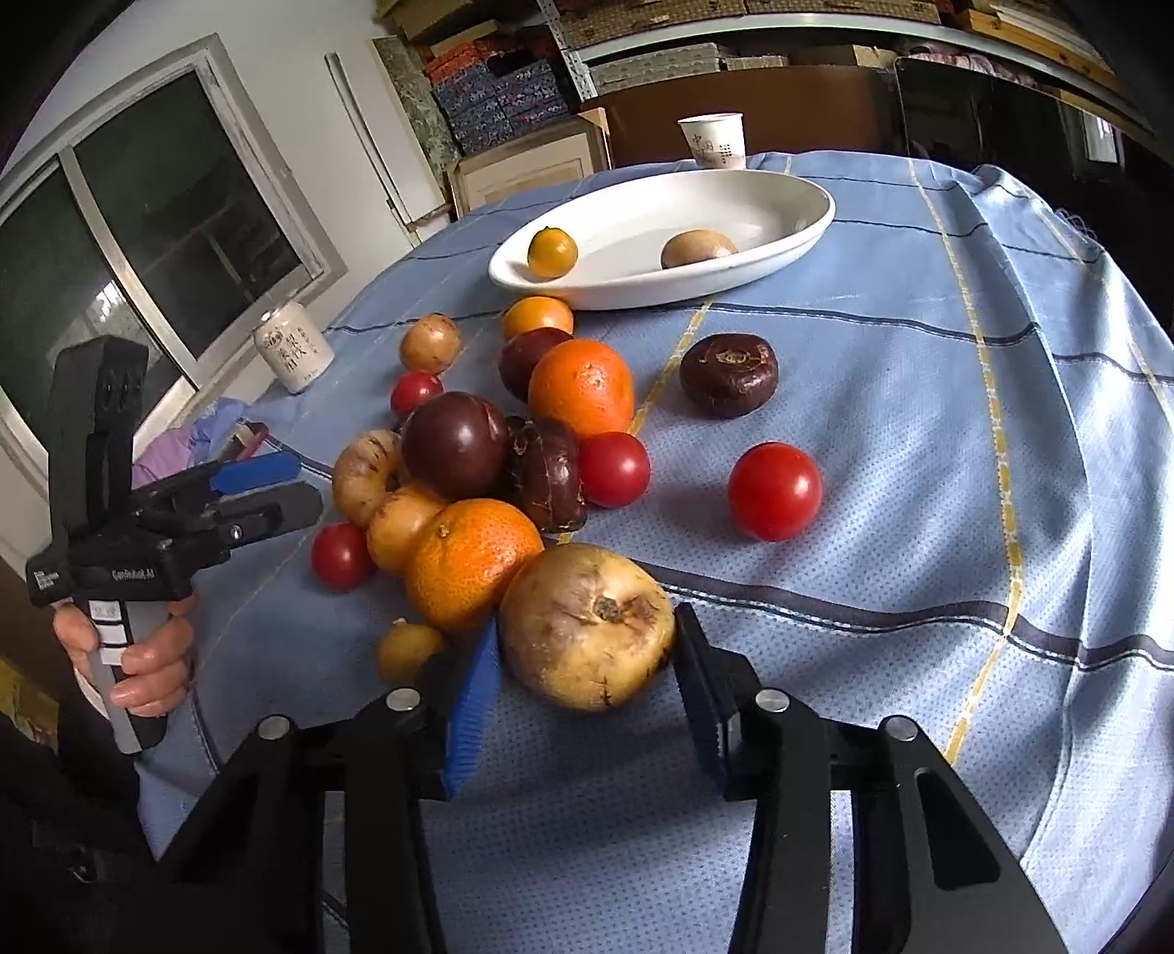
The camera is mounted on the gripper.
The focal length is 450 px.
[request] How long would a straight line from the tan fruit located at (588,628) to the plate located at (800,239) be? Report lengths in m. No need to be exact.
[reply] approx 0.22 m
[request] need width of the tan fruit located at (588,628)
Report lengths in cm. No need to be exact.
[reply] Something like 4 cm.
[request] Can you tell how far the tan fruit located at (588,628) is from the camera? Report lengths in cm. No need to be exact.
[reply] The tan fruit located at (588,628) sits about 10 cm away.
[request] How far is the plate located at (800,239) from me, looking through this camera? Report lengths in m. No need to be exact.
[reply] 0.19 m from the camera.
